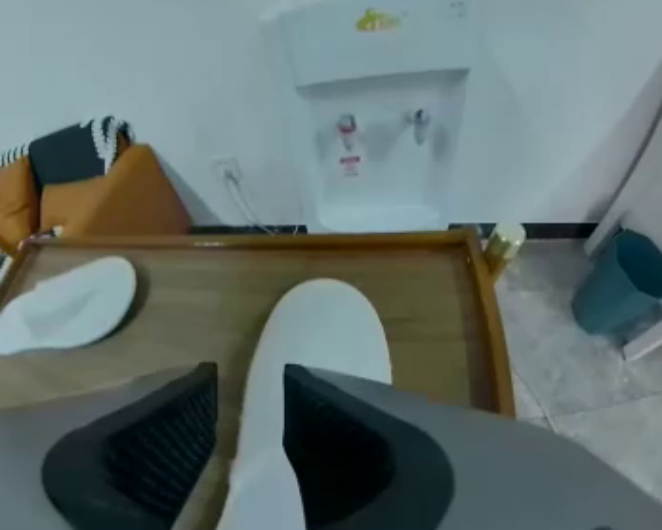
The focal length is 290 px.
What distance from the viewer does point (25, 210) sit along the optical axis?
67.9 cm

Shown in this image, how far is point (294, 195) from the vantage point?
36.84 inches

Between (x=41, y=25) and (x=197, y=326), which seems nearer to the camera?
(x=197, y=326)

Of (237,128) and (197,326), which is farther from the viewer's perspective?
(237,128)

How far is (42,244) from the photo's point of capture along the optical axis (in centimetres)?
31.7

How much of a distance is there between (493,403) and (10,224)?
139.5cm

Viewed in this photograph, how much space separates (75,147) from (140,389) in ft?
3.46

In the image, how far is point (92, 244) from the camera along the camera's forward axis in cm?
29.4

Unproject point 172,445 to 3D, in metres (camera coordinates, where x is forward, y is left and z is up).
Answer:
(0.073, 0.044, -0.057)

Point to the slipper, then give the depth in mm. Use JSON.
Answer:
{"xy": [321, 325], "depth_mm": 230}

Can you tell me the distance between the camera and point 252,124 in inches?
27.88

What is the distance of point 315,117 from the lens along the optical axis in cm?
40.7

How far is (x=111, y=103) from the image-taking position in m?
0.61

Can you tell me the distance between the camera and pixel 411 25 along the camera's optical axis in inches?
11.25

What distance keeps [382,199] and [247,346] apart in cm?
42.5

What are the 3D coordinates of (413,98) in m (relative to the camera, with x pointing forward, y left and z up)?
(0.382, -0.129, 0.234)

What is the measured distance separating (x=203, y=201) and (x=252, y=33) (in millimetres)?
634
